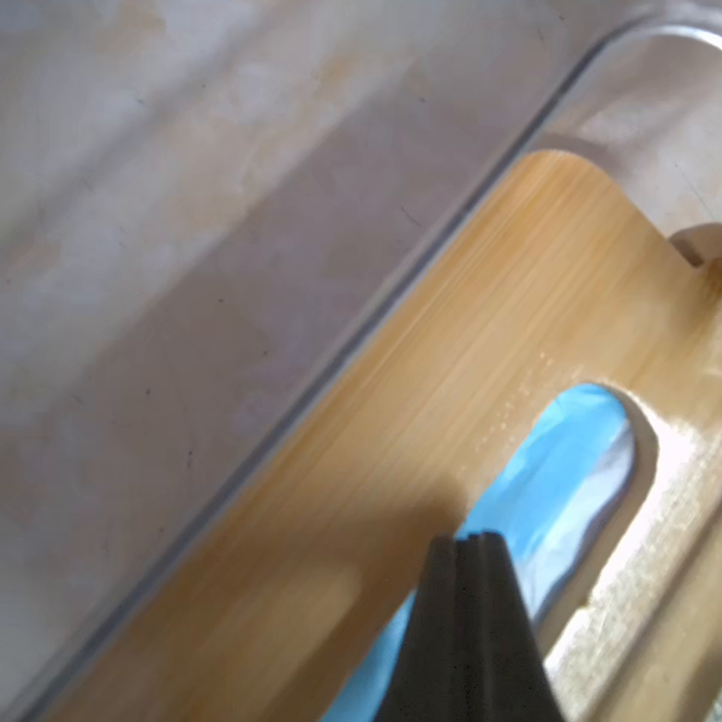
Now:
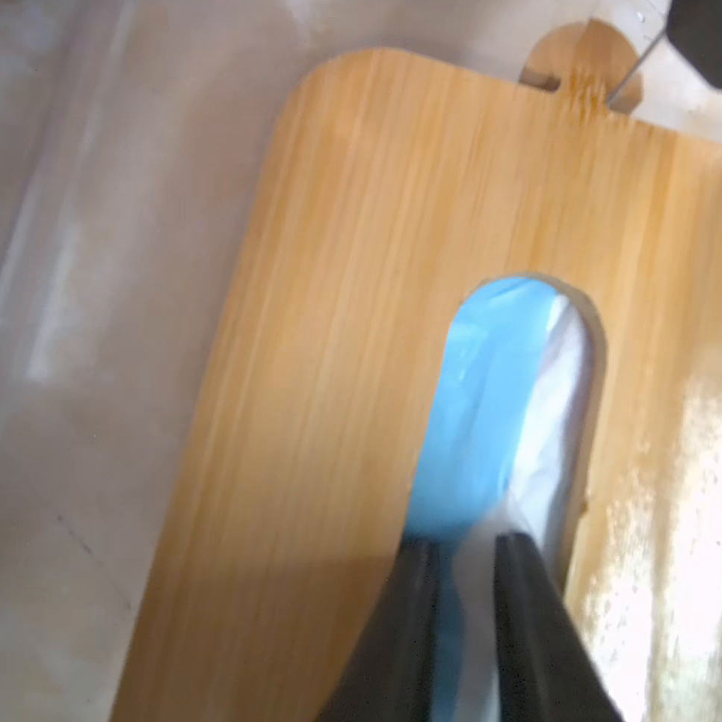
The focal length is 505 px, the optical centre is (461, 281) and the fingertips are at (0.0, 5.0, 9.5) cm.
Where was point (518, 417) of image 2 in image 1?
[562, 499]
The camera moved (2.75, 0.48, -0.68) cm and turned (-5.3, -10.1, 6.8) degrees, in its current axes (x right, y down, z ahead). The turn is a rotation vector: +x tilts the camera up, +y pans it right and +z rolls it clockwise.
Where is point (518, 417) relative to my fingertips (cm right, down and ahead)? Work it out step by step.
Same point in image 1: (562, 499)
Lens distortion: small
Corrected for the turn = (562, 499) rotated by (5.3, 10.1, -6.8) degrees = (677, 437)
Parallax in x = 677 - 518 = 159 px
Pixels from centre = 677 - 461 = 216 px
Depth = (focal length * move right - pixels from centre * move ahead) / parallax = (505 * 2.75 - 216 * (-0.68)) / 159 = (1388.75 - (-146.88)) / 159 = 1535.63 / 159 = 9.7 cm
Right of the camera ≈ 1.1 cm
Down from the camera ≈ 2.4 cm
From the fingertips = (right, down, depth) - fingertips = (1.1, 2.4, 9.7) - (0.0, 5.0, 9.5) = (1.1, -2.6, 0.2) cm
Would the fingertips close on that exact spot? no
